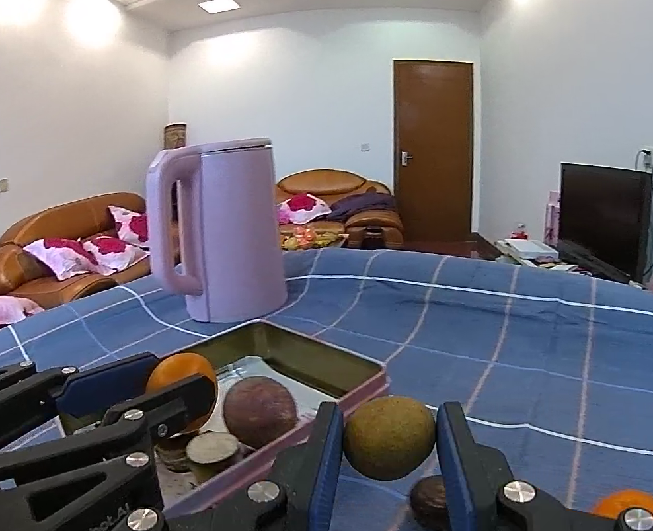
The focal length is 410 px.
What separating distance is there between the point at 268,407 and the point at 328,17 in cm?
472.0

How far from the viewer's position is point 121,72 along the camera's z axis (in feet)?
11.191

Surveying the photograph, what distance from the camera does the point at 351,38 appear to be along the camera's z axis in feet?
13.128

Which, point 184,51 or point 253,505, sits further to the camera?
point 184,51

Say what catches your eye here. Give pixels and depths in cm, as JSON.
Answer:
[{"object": "greenish-brown round fruit", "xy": [390, 442], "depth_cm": 10.6}, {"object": "dark passion fruit", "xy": [433, 505], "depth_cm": 16.9}, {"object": "purple-brown fruit", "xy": [260, 410], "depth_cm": 23.3}]

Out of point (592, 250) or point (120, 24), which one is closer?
point (592, 250)

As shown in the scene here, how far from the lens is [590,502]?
0.165 metres

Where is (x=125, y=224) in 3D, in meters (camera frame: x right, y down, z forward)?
(-1.565, -0.345, 2.867)

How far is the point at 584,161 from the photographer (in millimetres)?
1888

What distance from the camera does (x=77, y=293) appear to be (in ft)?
5.912

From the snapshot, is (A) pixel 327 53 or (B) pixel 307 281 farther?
(A) pixel 327 53

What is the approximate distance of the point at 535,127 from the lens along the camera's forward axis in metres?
2.564

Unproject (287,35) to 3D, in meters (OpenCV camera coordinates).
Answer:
(-0.516, -2.597, 4.057)

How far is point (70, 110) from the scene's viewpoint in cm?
277.9

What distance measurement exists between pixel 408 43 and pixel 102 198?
11.178 feet

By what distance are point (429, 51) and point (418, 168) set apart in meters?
1.367

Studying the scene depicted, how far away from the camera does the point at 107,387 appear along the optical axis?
0.510ft

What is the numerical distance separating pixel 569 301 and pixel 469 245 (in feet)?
13.588
